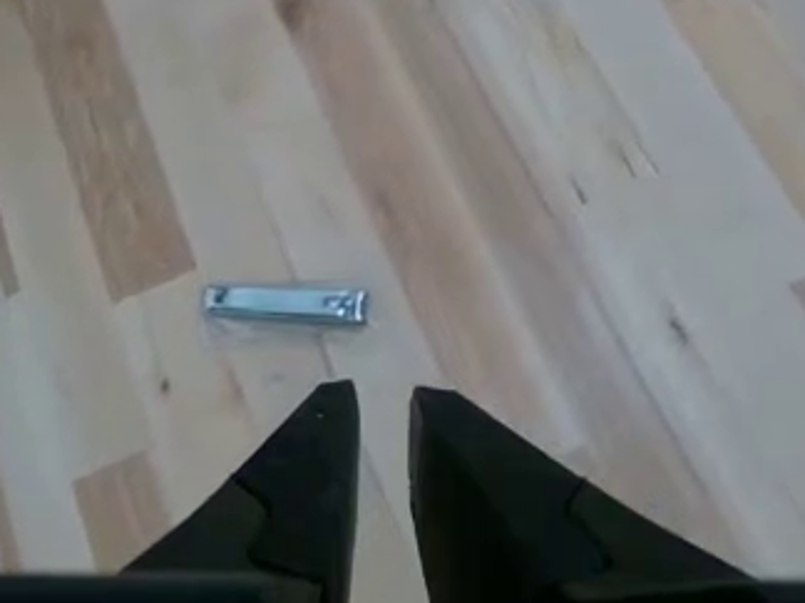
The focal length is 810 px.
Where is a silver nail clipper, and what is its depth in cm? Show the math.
Pixel: (314, 306)
Endpoints: (204, 300), (365, 309)
Apparent span = √((365 - 204)² + (309 - 300)²) = 161 px
Real span ≈ 7.8 cm
Distance from the camera = focal length × real span / apparent span = 810 × 7.8 / 161 = 39.2 cm
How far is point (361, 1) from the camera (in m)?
0.42
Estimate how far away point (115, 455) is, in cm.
37.5
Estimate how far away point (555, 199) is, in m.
0.38
